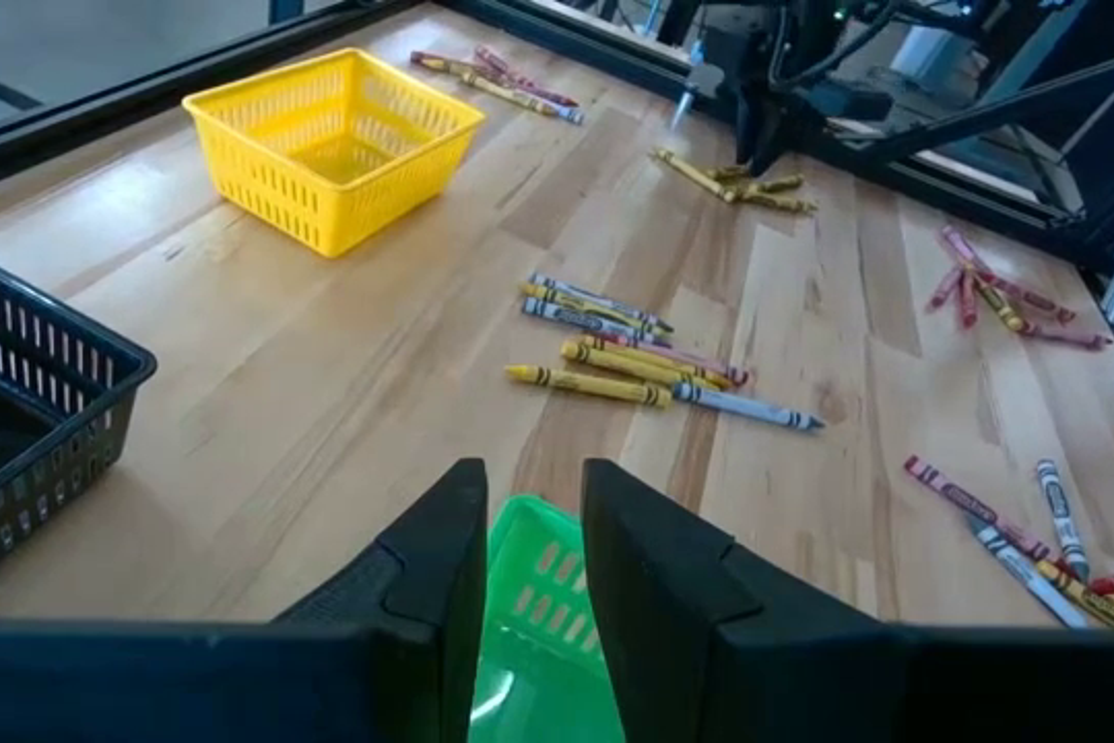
To slide the yellow plastic bin located at <337, 141> toward the centre of the photo, which side of it should I push, right or left?
Answer:
left
Nudging the red crayon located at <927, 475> so it sits nearer the image's vertical centre line means moving it which way, left or right?
Answer:
left
